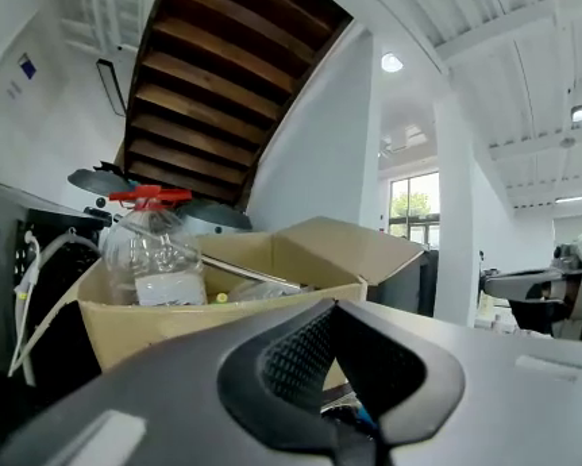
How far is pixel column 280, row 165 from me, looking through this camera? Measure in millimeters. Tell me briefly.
From where the picture was taken, pixel column 280, row 165 is about 1709 mm away.
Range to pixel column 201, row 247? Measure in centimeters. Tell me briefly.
The distance between the lens and pixel column 201, row 247 is 74.3 cm.
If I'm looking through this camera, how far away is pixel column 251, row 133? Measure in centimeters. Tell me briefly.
From the viewpoint of this photo, pixel column 251, row 133 is 166.4 cm away.
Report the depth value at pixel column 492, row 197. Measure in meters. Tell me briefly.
Pixel column 492, row 197 appears at a camera distance of 3.981 m.
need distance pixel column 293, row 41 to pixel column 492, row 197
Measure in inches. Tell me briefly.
The distance of pixel column 293, row 41 from pixel column 492, row 197 is about 250.9 in.
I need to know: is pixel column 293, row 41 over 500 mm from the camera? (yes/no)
Yes.
